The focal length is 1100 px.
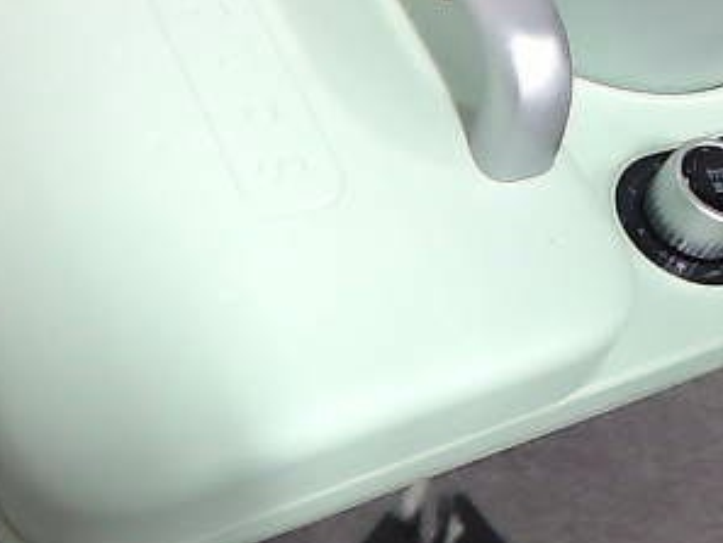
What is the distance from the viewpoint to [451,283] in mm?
271

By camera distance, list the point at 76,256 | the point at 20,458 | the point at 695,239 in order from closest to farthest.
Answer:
the point at 20,458 → the point at 76,256 → the point at 695,239

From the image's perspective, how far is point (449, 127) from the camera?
0.30 meters

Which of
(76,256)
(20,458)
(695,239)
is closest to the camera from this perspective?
(20,458)

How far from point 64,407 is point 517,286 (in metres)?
0.11

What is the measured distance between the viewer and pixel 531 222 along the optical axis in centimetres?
28.6

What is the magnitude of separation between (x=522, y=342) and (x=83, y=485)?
0.347 ft

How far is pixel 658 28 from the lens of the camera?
34.5 centimetres

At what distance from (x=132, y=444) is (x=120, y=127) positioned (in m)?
0.08

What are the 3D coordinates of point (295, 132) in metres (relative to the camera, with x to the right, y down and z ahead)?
(-0.017, -0.036, 0.289)

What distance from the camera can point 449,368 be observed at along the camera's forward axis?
25.9 centimetres

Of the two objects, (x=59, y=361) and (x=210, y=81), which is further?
(x=210, y=81)

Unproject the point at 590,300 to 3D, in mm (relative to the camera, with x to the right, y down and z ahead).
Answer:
(58, 7, 278)

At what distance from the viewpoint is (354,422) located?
0.822ft

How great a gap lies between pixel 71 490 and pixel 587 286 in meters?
0.13

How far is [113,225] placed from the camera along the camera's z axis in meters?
0.26

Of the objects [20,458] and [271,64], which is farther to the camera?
[271,64]

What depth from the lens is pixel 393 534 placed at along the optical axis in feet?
0.36

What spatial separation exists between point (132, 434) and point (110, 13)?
0.12 m

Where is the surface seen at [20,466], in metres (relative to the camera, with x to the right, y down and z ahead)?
(-0.070, 0.040, 0.235)

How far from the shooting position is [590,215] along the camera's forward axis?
29.3 cm

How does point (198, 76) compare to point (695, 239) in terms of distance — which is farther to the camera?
point (695, 239)

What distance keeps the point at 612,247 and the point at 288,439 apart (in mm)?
103
